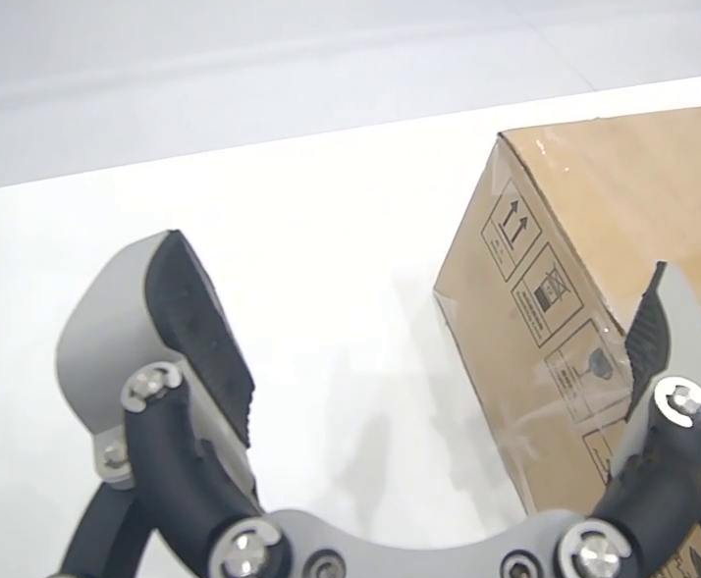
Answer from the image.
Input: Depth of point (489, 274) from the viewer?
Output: Roughly 9.9 in.
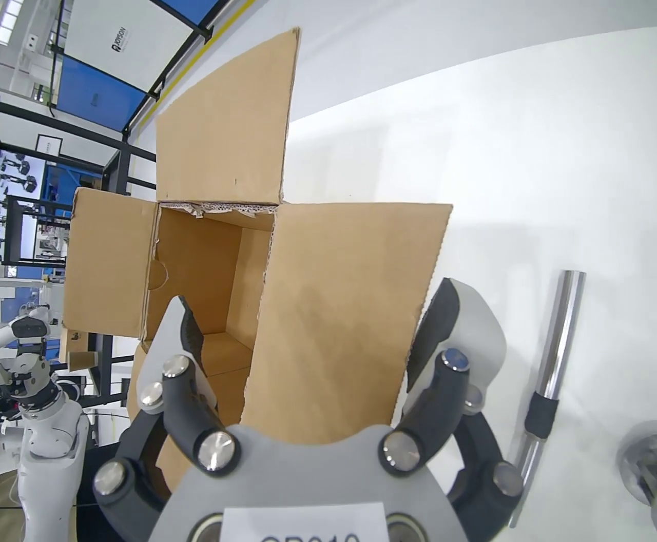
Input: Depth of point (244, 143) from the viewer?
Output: Roughly 8.6 in.
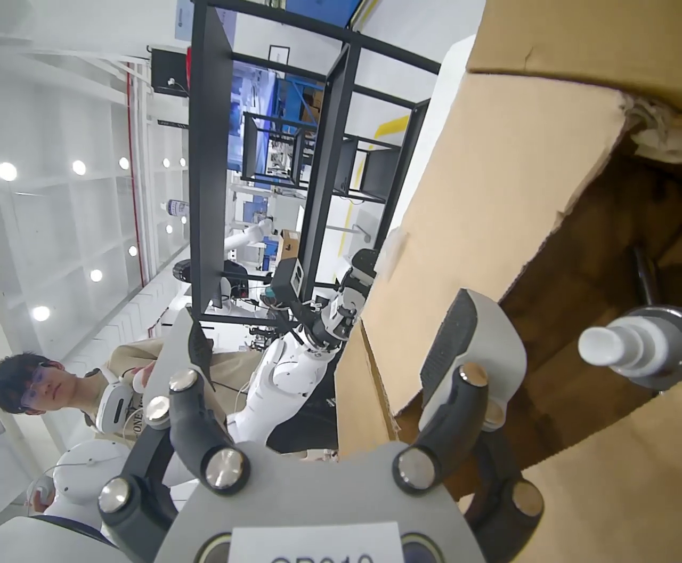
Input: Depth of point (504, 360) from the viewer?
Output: Roughly 3.0 in.
